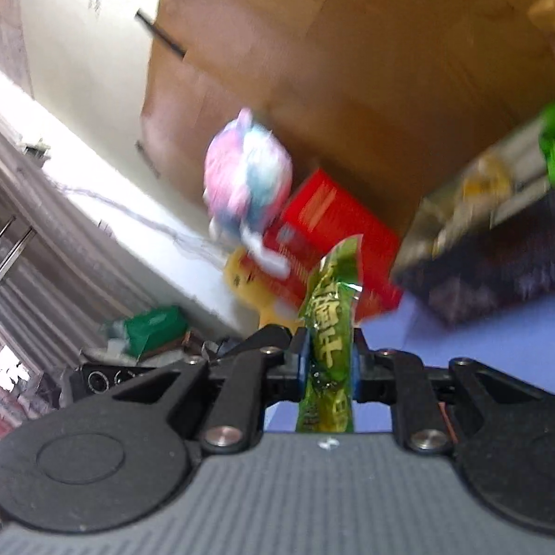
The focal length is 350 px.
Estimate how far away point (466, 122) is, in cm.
35.3
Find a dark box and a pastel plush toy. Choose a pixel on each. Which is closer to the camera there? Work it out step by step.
Dark box: at (536, 257), depth ≈ 21.3 cm
Pastel plush toy: at (247, 183), depth ≈ 42.0 cm
Depths: 21.3 < 42.0
Answer: dark box
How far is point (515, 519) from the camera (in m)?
0.033
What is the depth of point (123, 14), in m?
0.403
